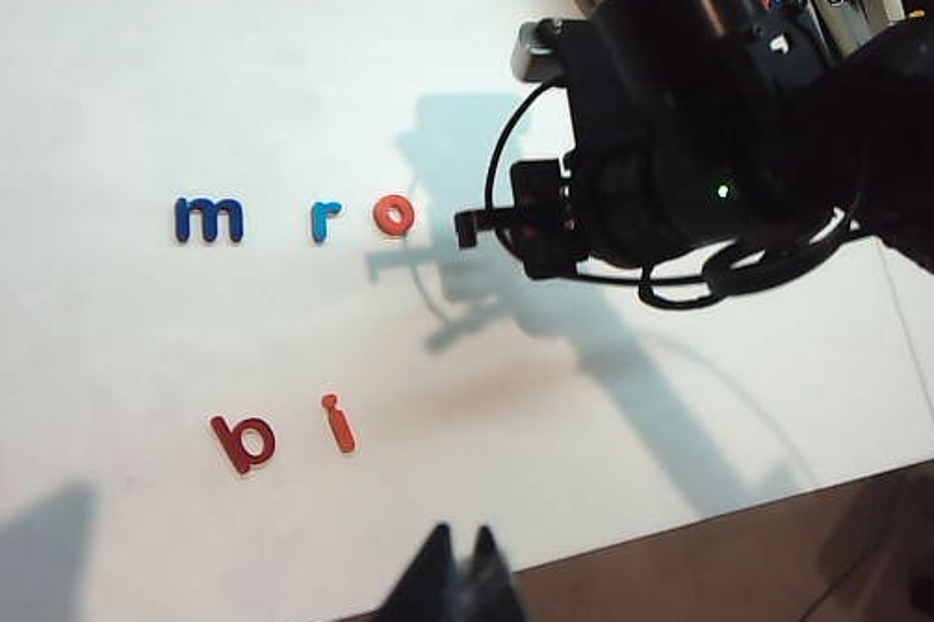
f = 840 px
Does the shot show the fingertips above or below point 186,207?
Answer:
Below.
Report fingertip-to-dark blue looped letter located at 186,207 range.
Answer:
40.2 cm.
